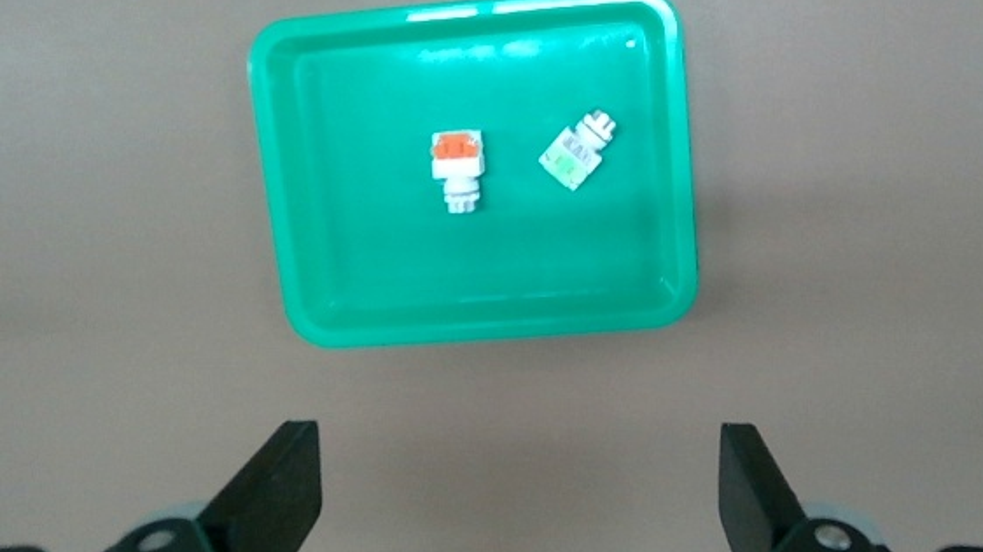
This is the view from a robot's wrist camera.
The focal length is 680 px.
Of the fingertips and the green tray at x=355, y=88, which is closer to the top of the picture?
the green tray at x=355, y=88
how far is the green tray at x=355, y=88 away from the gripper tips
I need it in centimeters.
43.7
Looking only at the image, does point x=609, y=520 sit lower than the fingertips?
yes
